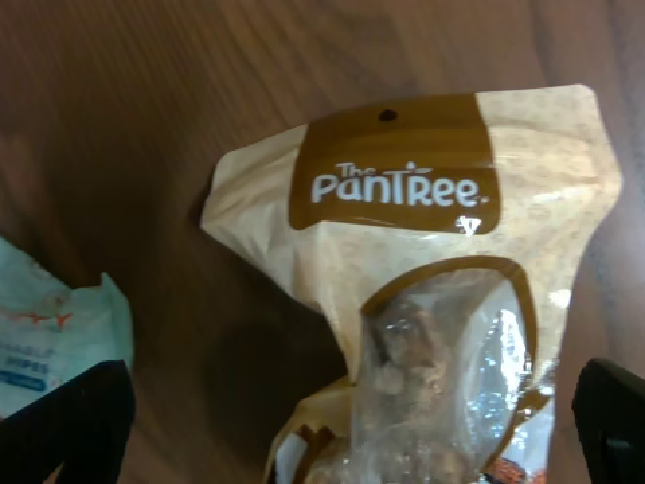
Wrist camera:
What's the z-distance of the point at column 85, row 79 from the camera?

Its depth is about 21.0 cm.

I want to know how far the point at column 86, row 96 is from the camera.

It's 21.1 cm away.

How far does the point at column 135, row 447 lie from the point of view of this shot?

Roughly 23.5 cm.

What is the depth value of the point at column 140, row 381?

Roughly 22.8 cm.

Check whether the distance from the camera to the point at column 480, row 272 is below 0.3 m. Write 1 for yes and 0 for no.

1

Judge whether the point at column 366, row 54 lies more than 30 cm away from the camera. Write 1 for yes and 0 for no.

0

